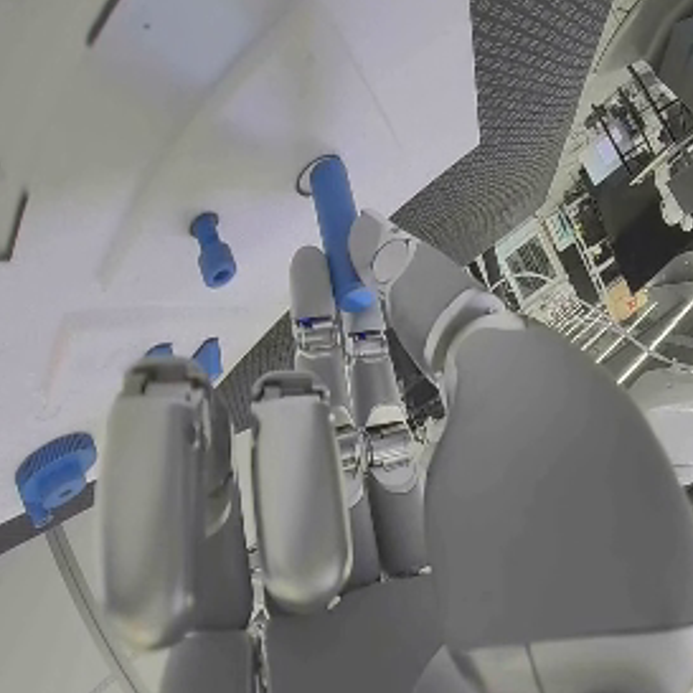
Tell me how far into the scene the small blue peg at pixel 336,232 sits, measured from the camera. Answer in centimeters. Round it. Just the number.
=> 13
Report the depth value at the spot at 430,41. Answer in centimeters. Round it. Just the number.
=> 12
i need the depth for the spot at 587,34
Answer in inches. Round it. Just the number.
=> 6
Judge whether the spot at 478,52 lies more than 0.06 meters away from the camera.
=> Yes
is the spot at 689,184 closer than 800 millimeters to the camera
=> No
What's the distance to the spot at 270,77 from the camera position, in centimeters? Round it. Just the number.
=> 10
